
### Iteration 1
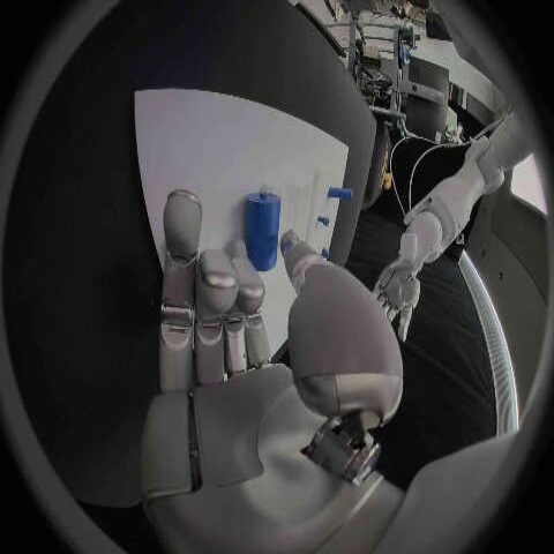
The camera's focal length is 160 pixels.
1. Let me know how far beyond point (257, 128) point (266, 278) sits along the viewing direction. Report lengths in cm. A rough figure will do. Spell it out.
Ten centimetres.

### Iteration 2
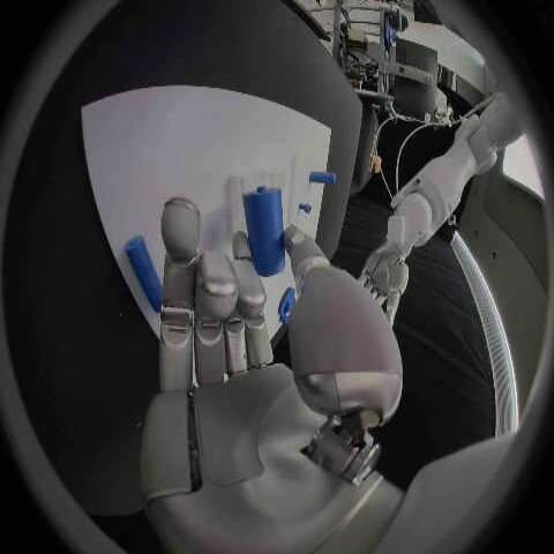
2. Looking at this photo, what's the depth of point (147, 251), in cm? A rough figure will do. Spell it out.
Nine centimetres.
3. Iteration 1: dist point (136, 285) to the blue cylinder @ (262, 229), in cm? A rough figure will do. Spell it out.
Eleven centimetres.

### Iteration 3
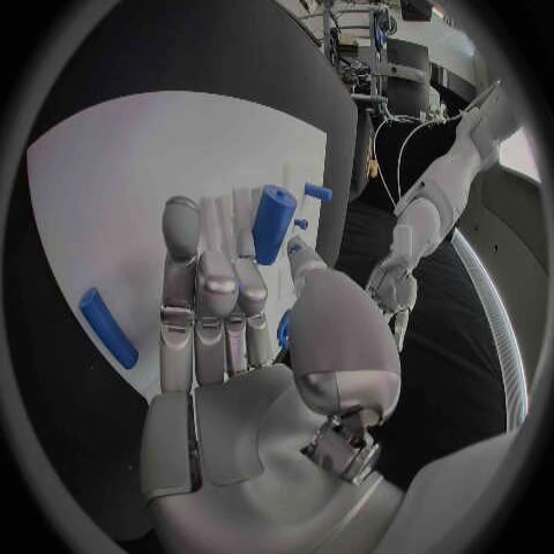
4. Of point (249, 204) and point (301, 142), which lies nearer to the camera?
Point (249, 204).
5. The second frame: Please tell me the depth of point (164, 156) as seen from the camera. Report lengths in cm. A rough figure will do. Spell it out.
Eight centimetres.

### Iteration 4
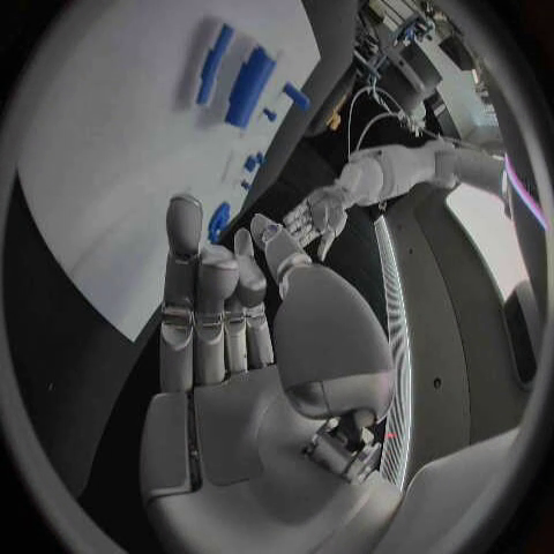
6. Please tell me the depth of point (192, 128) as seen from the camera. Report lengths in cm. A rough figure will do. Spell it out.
Eleven centimetres.
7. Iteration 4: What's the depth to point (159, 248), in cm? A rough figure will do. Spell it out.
Eighteen centimetres.
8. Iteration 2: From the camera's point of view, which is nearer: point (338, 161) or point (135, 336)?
Point (135, 336).
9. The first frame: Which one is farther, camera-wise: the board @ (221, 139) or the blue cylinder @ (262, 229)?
The blue cylinder.
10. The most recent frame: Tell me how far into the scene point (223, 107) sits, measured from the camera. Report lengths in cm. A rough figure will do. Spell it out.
Twelve centimetres.
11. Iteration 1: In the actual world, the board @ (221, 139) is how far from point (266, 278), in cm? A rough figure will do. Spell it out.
Fifteen centimetres.
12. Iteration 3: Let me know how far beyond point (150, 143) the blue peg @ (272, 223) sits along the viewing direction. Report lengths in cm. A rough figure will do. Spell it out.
Seven centimetres.
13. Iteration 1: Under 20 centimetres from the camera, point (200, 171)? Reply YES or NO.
YES.
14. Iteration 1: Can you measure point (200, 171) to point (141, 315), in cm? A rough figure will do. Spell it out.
Eleven centimetres.
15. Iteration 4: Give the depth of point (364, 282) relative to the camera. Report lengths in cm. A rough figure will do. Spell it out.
One hundred sixty-one centimetres.
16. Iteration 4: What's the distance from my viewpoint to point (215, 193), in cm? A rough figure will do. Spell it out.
Twenty-five centimetres.
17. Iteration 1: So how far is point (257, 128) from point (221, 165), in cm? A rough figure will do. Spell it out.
Five centimetres.
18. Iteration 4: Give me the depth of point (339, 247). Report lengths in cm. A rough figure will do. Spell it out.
One hundred fifty-seven centimetres.
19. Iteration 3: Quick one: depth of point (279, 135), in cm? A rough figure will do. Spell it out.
Sixteen centimetres.
